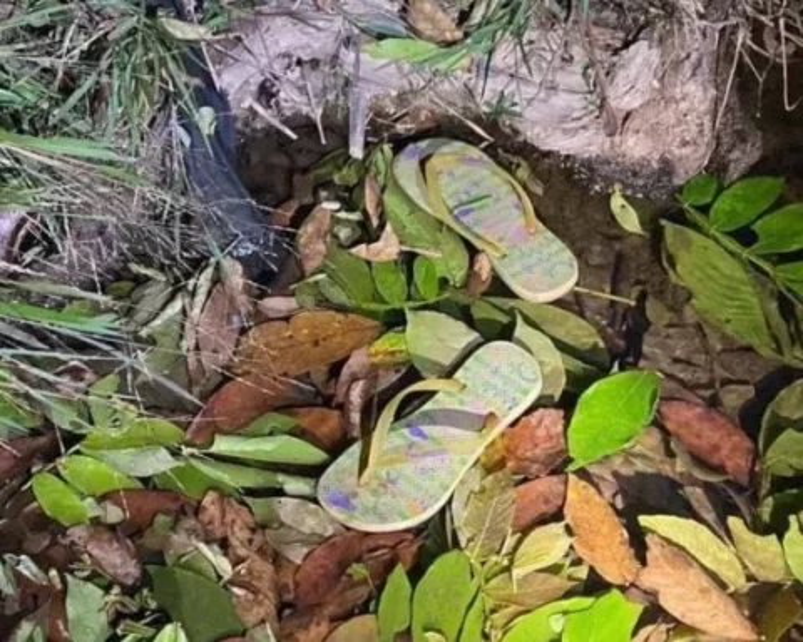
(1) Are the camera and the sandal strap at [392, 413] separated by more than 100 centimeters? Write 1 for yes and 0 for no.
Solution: 1
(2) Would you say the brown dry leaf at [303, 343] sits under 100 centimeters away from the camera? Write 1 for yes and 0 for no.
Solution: 0
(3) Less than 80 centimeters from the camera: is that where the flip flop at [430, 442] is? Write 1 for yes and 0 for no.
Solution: 0
